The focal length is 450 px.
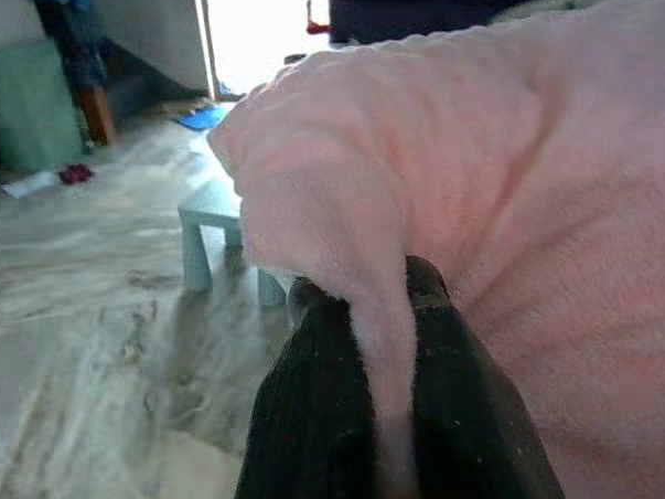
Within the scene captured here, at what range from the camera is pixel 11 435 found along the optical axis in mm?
1005

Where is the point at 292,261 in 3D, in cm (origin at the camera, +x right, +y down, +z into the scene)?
(-0.6, 0.2, 7.3)

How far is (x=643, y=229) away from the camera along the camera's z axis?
0.287 ft

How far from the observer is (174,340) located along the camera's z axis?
1.238 metres

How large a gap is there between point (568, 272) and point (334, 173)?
0.167ft

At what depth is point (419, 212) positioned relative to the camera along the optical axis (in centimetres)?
10.1

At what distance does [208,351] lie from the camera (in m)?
1.204

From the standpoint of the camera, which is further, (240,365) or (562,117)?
(240,365)

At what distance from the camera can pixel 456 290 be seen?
10.2cm

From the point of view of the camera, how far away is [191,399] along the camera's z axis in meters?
1.080

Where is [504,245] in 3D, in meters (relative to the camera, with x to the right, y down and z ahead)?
(0.039, -0.001, 0.101)

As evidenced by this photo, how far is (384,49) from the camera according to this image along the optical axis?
0.519 feet

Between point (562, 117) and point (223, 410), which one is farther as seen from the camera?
point (223, 410)

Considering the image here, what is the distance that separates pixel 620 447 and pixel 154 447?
108.2 cm

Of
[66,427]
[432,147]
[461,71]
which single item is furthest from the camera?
[66,427]

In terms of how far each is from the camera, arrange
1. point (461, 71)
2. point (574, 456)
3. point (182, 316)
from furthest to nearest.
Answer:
point (182, 316)
point (461, 71)
point (574, 456)

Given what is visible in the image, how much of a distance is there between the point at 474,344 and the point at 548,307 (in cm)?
3.4

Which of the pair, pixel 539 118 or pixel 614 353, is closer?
pixel 614 353

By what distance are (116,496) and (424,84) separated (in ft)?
3.429

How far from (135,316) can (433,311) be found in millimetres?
1394

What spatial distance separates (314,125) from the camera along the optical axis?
0.340 ft

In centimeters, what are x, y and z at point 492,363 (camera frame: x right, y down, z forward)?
(2.3, 1.6, 6.3)

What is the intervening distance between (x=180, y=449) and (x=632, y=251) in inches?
41.82
